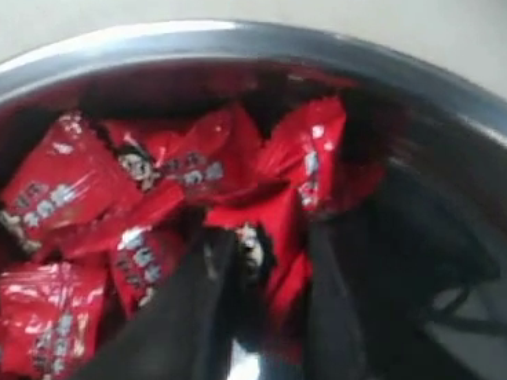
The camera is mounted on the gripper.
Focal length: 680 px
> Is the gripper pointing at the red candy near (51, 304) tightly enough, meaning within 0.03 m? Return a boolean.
False
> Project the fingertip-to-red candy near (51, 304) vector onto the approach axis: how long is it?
I'd say 0.035 m.
